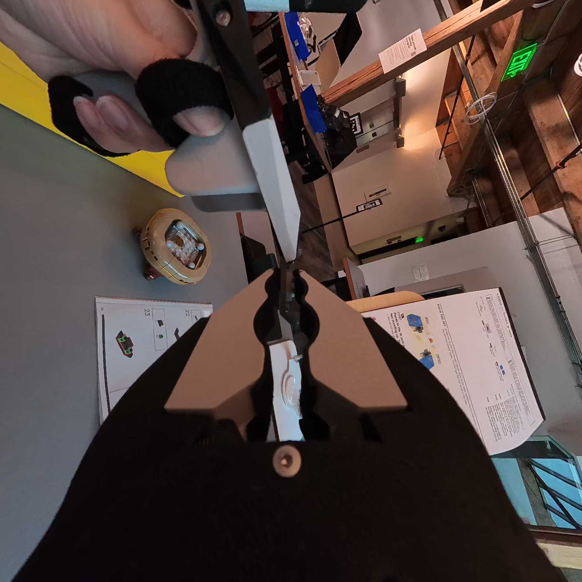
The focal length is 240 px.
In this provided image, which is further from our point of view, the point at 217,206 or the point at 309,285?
the point at 217,206

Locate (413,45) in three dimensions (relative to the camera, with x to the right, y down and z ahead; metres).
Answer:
(1.311, -2.620, 2.611)

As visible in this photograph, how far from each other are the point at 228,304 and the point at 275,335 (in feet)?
1.652

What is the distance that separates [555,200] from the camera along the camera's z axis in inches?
143.13

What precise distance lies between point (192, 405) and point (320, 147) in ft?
8.529

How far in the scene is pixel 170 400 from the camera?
0.066 meters

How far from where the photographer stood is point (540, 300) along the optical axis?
3512mm

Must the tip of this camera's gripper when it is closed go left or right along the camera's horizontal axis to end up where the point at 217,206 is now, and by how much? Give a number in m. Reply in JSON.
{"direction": "left", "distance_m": 0.044}

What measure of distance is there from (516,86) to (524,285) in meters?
2.700

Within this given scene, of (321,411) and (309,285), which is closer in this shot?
(321,411)

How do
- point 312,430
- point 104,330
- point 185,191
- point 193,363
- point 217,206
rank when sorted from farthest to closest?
point 312,430 → point 104,330 → point 217,206 → point 185,191 → point 193,363

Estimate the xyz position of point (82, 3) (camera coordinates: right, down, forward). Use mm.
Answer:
(-83, -115, 97)

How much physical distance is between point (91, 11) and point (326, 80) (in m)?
2.514

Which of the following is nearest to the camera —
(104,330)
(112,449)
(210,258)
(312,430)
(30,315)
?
(112,449)

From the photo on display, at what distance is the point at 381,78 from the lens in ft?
9.192

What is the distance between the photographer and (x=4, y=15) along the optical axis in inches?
4.18

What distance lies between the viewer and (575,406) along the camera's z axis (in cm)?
332.4

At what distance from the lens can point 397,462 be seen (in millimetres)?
50

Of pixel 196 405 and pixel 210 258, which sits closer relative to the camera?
pixel 196 405

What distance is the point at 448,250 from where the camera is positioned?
406.9 centimetres

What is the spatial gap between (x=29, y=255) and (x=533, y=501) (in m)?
5.104

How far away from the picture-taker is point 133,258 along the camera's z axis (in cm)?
31.2

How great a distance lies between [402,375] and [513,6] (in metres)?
4.146

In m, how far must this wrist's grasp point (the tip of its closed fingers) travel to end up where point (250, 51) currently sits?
0.101

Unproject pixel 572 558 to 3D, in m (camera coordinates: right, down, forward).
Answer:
(2.212, 2.105, 1.919)

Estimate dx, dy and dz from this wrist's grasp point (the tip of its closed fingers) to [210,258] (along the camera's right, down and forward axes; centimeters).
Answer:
(-12.0, -3.5, 21.3)

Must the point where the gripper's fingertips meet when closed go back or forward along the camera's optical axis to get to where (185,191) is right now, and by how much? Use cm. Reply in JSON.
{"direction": "back", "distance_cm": 3.1}
